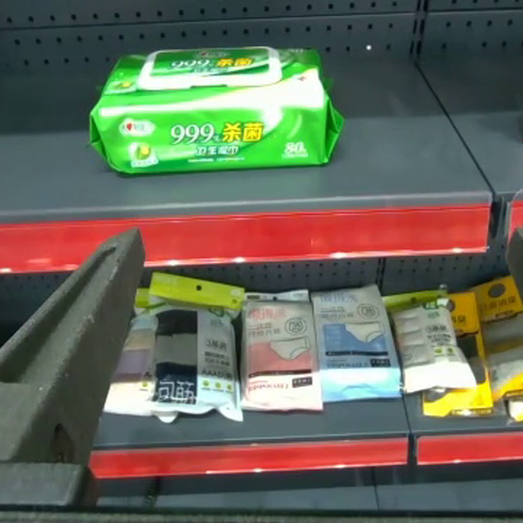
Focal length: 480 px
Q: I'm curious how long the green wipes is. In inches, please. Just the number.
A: 7.5
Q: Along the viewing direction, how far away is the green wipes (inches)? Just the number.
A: 14.8
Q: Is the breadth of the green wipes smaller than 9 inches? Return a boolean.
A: true
